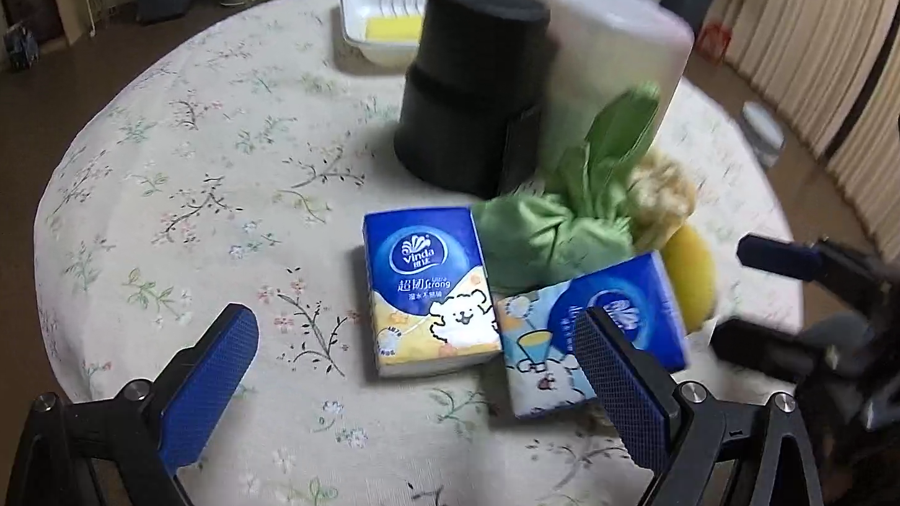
(1) How long is the tissue pack located at (431,301) physically?
Options: 133mm | 75mm
Solution: 75mm
(2) Judging by the image, how wide do you think the tissue pack located at (431,301) is?
Options: 50mm | 84mm | 30mm | 141mm
Solution: 50mm
(3) Please report the distance between the lens and the tissue pack located at (431,301).
Options: 77mm | 154mm
Solution: 154mm
